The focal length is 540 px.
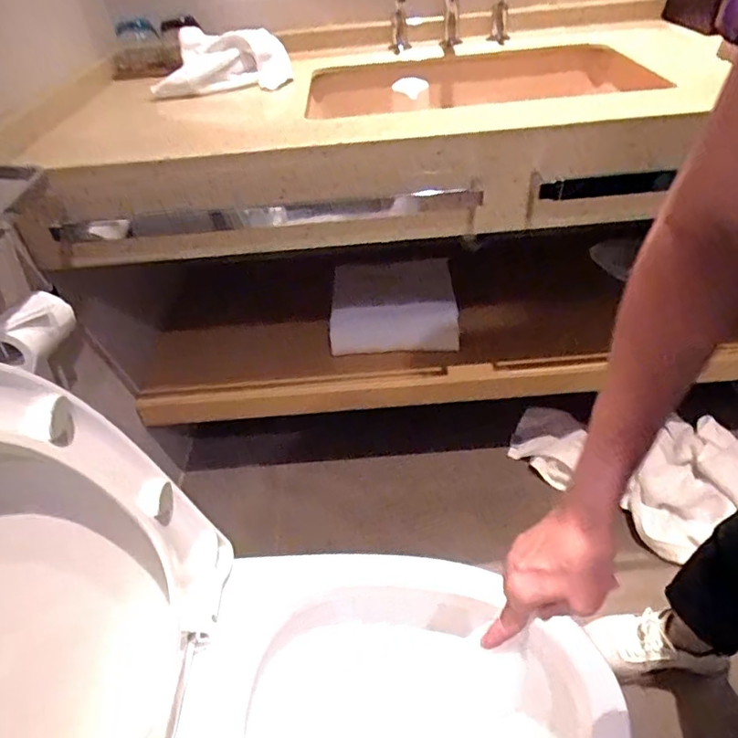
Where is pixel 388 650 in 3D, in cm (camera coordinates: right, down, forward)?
(2.8, 39.6, 75.5)

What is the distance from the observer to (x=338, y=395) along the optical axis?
1.112 metres

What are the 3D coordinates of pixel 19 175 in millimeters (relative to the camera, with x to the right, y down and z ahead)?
(-449, -248, 690)

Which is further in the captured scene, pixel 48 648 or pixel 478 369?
pixel 478 369

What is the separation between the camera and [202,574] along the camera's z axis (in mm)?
653

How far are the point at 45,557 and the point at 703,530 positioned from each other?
112.1cm

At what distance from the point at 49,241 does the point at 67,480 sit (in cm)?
42.6

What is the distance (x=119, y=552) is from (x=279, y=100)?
0.830 metres

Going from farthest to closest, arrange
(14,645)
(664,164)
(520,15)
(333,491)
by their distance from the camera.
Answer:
(333,491), (520,15), (664,164), (14,645)

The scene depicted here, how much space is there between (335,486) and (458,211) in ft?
2.436

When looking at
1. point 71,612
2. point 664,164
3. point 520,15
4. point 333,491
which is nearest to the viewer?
point 71,612

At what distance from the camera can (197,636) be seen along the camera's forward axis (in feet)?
2.032

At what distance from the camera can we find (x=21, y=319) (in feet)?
2.113

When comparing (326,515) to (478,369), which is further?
(326,515)

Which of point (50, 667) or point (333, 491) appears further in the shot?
point (333, 491)

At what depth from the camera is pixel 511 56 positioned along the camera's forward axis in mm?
1114

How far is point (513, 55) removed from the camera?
1.116 metres

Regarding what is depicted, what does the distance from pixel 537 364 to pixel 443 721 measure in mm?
677

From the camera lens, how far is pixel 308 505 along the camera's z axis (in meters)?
1.250

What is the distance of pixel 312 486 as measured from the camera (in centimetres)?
128.4

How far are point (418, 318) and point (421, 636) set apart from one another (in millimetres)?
643

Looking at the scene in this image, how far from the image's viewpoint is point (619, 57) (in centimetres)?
109.5

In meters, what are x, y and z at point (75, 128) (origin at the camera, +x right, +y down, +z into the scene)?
(-0.454, -0.372, 0.831)
